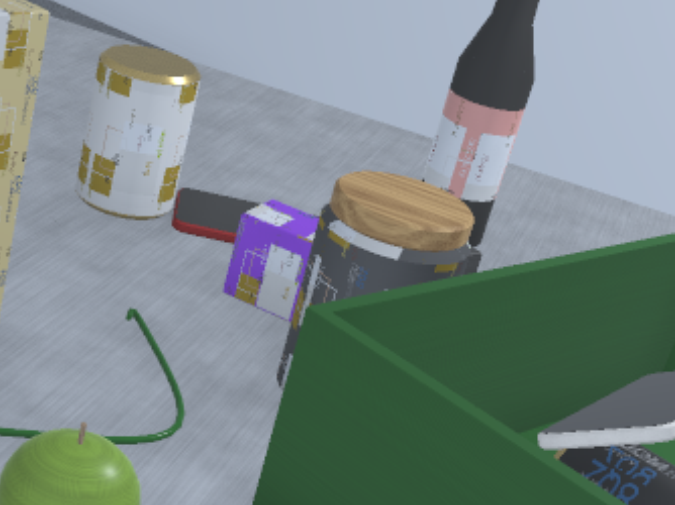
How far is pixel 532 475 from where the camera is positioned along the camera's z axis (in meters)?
0.604

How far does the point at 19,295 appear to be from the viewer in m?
0.884

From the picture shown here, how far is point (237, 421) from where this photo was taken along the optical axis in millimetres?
810

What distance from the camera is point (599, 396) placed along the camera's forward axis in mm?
935

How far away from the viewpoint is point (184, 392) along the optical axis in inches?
32.47
